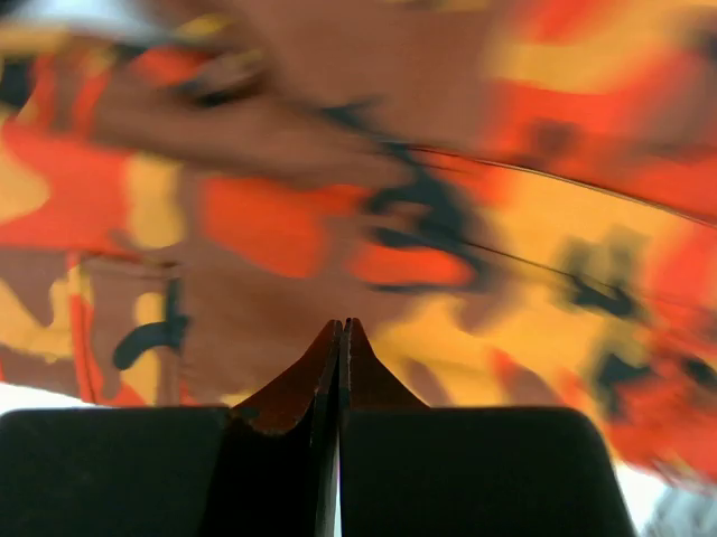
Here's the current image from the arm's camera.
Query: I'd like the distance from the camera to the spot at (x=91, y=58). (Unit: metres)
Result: ~0.223 m
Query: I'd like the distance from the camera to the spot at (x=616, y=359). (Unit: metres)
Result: ~0.256 m
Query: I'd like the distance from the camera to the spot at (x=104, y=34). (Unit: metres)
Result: ~0.222 m
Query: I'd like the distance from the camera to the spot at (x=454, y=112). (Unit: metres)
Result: ~0.219 m
